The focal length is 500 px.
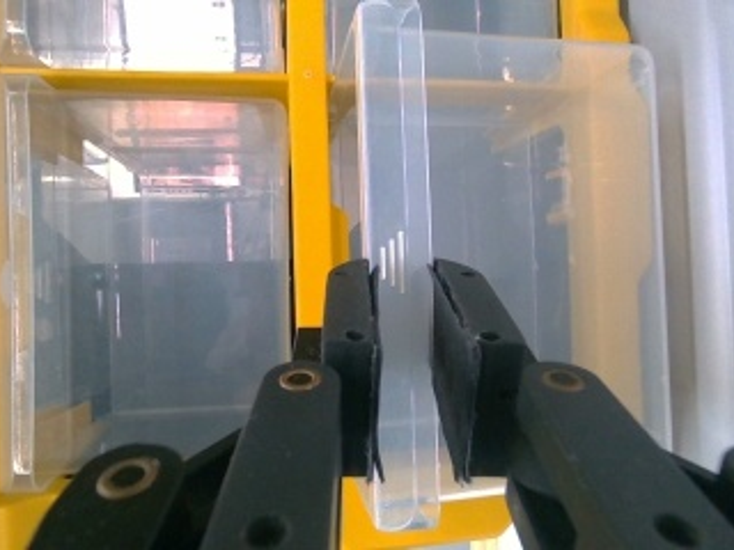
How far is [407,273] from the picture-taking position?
9.2 centimetres

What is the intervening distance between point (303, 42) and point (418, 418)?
121 millimetres

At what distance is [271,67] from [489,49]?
0.078 meters

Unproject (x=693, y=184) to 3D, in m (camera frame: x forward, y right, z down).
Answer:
(0.151, 0.097, -0.027)

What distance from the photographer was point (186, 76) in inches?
5.94

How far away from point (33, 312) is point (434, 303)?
11.5cm

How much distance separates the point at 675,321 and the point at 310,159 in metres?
0.126

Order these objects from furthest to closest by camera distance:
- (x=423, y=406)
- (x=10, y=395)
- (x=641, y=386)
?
(x=641, y=386), (x=10, y=395), (x=423, y=406)

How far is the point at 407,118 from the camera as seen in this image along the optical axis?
0.306ft

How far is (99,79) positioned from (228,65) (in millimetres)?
39

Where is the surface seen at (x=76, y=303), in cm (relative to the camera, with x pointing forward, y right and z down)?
(15.4, -9.3, 0.9)

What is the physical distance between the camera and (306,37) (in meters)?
0.153

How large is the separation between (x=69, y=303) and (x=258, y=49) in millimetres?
100

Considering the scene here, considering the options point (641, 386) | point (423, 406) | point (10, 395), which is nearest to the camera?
point (423, 406)

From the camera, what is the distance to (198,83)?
0.152 m

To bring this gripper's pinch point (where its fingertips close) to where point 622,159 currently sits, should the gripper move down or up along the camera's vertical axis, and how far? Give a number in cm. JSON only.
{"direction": "up", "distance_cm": 4.2}

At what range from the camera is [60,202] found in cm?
14.7

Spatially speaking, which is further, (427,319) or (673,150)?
(673,150)

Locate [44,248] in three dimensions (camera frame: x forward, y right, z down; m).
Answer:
(0.140, -0.094, -0.008)

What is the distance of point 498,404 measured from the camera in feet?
0.236

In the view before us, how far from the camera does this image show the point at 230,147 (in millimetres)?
163

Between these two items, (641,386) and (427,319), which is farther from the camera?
(641,386)

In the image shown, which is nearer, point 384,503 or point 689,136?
point 384,503

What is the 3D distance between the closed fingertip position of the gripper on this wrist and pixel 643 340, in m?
0.092

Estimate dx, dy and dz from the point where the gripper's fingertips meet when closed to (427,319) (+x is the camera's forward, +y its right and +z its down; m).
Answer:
(-0.023, 0.005, 0.002)

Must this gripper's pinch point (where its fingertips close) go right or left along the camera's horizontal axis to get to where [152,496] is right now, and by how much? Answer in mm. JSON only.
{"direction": "left", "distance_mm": 29}

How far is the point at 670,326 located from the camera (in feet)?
0.530
